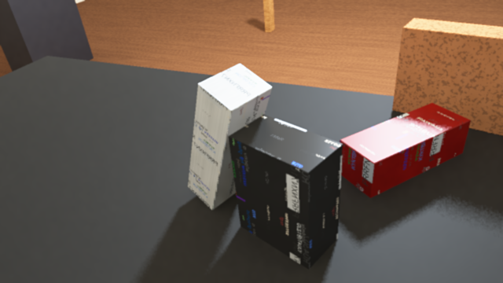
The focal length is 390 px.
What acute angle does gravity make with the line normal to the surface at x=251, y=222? About 90°
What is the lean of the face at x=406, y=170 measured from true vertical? About 0°
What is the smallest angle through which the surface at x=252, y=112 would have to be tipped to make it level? About 70°
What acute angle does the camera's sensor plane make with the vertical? About 33°
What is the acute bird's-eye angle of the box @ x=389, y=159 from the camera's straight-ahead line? About 65°
